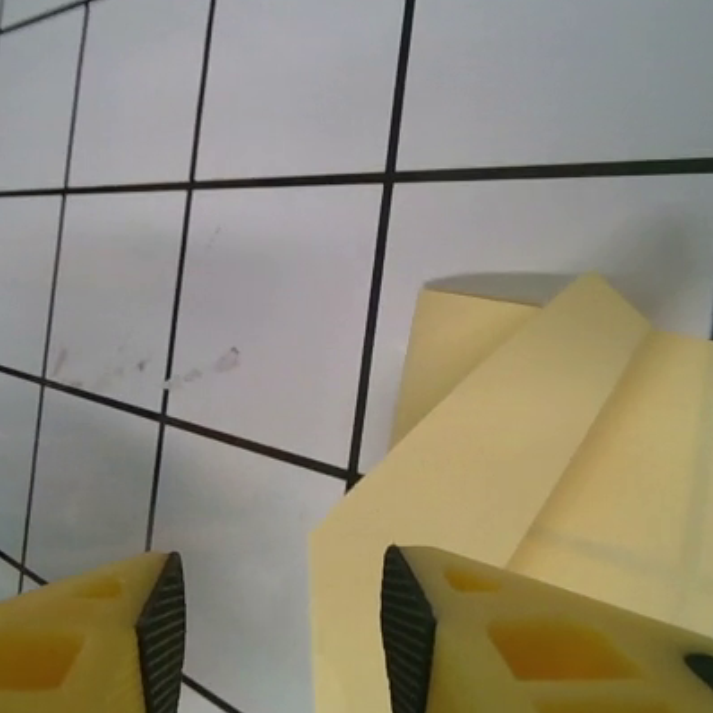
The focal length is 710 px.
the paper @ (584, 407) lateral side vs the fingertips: Right
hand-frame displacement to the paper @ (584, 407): Right 79 mm / down 27 mm / forward 84 mm
